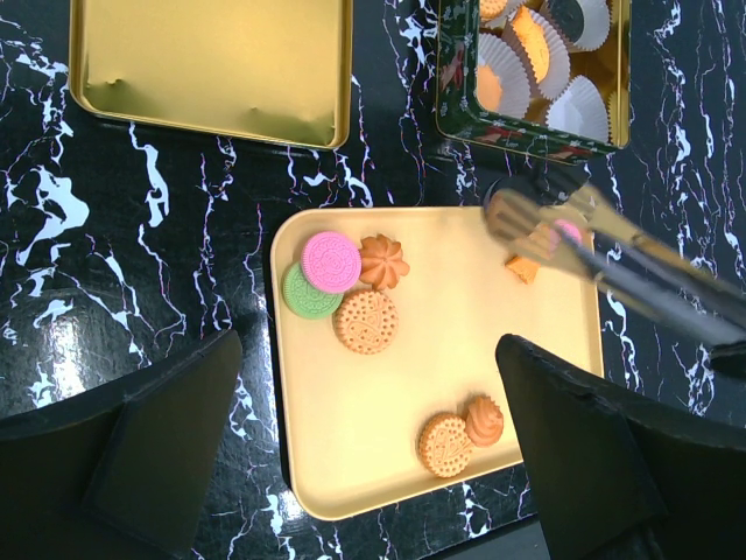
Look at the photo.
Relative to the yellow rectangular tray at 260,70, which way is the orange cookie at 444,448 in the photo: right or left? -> Right
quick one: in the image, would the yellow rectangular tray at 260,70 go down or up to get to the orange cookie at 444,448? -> Down
